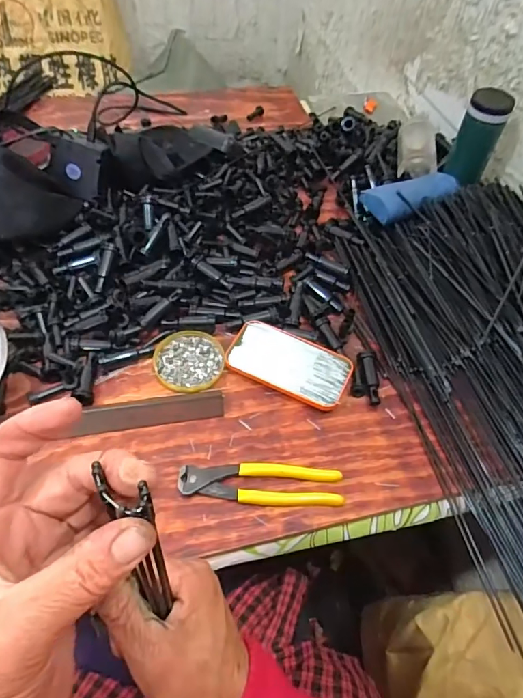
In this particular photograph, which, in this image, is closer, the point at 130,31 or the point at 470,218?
the point at 470,218

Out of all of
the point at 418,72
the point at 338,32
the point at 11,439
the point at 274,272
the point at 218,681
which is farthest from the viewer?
the point at 338,32

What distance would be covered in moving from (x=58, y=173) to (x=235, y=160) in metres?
0.28

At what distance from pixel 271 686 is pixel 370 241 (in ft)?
1.88

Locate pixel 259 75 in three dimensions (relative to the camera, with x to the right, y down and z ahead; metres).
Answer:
(-0.009, -1.081, 1.819)

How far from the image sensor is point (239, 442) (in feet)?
1.66

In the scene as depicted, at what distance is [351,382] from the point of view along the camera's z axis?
1.810 feet

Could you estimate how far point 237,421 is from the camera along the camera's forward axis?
1.703 ft

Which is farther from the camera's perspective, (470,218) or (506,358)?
(470,218)

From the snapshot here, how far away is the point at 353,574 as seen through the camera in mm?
1143

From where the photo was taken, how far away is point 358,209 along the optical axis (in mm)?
725

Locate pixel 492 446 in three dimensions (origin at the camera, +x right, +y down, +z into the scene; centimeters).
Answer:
(26.2, 11.0, 52.1)

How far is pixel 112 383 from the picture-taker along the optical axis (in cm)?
54.6

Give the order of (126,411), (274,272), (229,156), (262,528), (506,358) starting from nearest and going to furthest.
(262,528)
(126,411)
(506,358)
(274,272)
(229,156)

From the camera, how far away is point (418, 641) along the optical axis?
64.9cm

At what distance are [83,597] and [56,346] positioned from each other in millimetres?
430

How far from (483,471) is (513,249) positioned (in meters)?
0.30

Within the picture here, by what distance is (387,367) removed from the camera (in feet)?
1.89

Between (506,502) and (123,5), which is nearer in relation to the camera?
(506,502)

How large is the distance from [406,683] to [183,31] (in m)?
1.92

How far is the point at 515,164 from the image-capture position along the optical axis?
0.73 meters

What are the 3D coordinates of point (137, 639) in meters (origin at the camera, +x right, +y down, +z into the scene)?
(-0.064, 0.150, 0.238)

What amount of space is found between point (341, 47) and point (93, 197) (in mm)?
974
